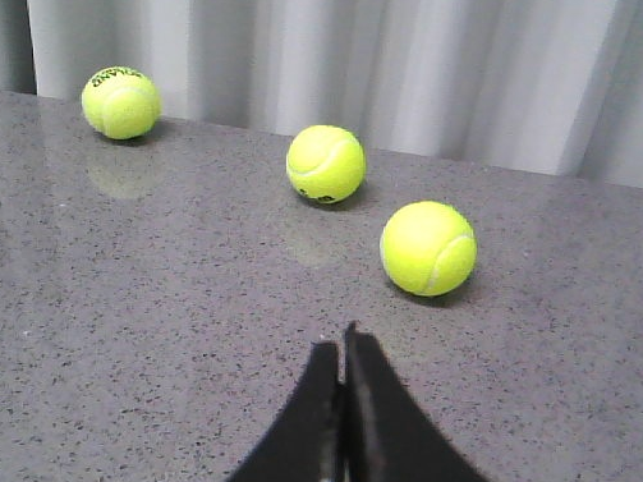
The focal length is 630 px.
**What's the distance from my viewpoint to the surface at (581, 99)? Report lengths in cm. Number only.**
62.2

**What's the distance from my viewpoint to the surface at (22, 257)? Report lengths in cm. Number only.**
43.8

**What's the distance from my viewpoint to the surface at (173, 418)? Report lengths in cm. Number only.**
33.9

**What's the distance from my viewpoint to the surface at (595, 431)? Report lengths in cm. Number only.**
36.5

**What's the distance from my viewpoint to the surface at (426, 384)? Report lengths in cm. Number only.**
38.0

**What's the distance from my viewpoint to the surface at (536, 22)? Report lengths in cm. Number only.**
60.8

